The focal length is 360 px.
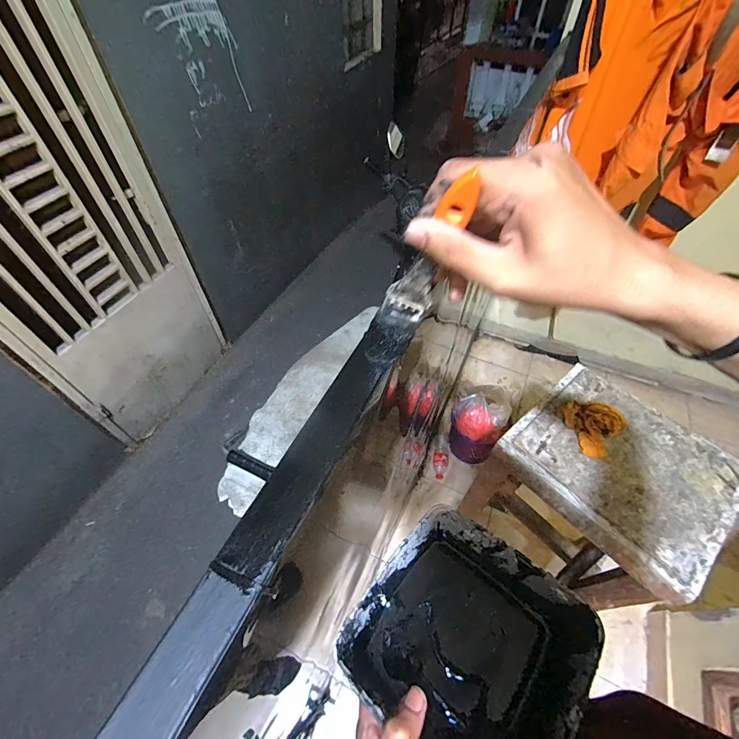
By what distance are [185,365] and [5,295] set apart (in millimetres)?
862

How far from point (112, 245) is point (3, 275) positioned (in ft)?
1.16

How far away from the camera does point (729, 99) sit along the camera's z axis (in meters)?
0.87

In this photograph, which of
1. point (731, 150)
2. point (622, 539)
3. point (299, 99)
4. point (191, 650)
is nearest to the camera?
point (191, 650)

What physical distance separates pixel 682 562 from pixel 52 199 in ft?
6.26

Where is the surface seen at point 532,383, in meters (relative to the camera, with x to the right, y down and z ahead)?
(0.903, 0.076, 1.990)

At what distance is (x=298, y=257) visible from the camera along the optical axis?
2394 millimetres

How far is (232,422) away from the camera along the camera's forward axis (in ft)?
6.92

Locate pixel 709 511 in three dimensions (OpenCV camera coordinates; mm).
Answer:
(713, 298, 754)

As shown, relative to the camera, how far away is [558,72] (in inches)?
35.57

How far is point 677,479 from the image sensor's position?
2.620 feet

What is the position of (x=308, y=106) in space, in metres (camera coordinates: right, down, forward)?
(-0.359, -1.556, 2.129)

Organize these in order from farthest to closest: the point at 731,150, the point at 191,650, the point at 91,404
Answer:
the point at 91,404
the point at 731,150
the point at 191,650

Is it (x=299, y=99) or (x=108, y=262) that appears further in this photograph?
(x=299, y=99)

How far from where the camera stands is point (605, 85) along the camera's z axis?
3.174 ft

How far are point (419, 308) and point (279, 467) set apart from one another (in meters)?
0.17

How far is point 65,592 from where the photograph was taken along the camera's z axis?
157.8 cm

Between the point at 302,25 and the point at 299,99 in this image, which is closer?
the point at 302,25

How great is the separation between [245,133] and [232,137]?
97 millimetres

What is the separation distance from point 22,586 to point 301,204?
91.64 inches

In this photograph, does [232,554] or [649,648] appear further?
[649,648]

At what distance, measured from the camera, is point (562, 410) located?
2.973ft

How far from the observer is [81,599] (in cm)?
162.9
